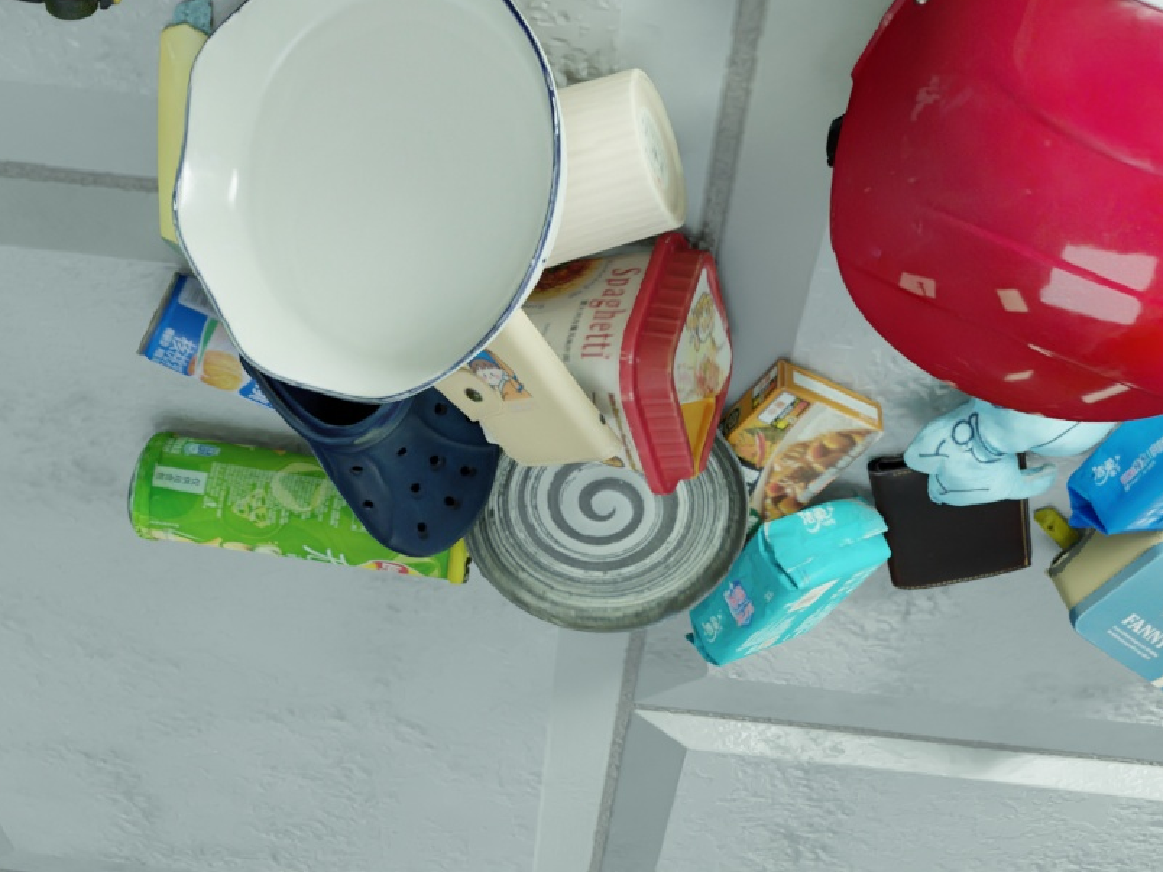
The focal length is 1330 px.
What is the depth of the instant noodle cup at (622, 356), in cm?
72.1
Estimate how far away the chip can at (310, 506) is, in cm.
86.0
